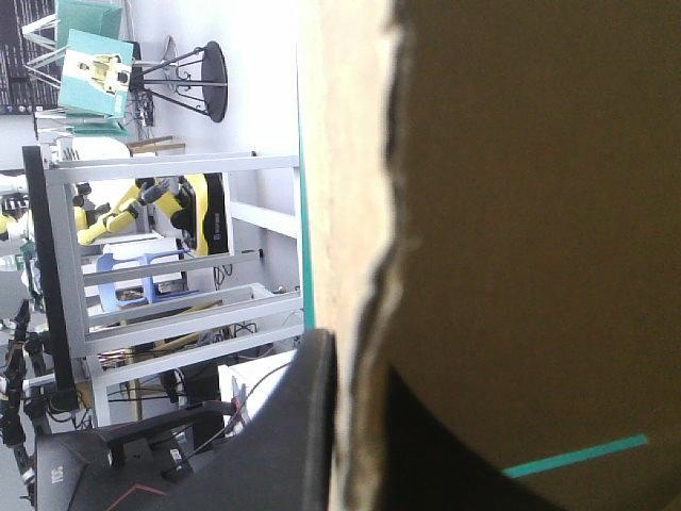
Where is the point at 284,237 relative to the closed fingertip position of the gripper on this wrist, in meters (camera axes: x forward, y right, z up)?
(2.731, -0.284, -0.016)

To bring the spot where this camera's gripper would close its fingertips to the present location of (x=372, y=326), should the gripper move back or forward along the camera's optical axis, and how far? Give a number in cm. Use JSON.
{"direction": "back", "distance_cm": 2.5}

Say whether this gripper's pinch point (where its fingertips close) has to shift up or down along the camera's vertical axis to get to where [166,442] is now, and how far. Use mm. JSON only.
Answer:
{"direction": "down", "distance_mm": 612}

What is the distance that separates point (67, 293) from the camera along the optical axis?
1.837 metres

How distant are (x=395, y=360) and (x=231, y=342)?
225.9 cm

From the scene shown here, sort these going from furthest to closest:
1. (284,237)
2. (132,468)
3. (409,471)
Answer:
1. (284,237)
2. (132,468)
3. (409,471)

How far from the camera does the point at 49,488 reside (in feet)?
4.578

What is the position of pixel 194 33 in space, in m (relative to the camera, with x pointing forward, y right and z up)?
(3.690, -0.991, 1.364)

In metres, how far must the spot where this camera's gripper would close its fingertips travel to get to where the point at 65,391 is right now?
2.006

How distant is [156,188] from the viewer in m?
3.499

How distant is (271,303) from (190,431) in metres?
0.738

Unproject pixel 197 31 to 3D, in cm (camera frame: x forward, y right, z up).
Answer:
(361.6, -95.0, 135.1)

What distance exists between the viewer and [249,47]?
2883 millimetres

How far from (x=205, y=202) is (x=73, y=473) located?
7.030 ft

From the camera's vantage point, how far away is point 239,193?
11.215 ft

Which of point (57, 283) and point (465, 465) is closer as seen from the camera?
point (465, 465)

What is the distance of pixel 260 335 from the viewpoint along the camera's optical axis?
2330 millimetres

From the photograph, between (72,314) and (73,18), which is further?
(73,18)

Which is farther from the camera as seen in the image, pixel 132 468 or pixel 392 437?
pixel 132 468

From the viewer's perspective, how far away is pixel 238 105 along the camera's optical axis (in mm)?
3141

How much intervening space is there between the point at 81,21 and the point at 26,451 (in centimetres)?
277.2

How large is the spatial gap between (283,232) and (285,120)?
1.866ft

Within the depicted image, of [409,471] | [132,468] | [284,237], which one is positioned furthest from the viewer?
[284,237]

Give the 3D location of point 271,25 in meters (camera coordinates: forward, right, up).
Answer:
(2.611, -0.320, 1.008)

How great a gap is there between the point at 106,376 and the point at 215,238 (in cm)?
163.3

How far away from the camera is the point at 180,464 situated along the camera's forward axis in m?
1.486

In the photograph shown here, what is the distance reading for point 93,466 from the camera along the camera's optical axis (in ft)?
4.859
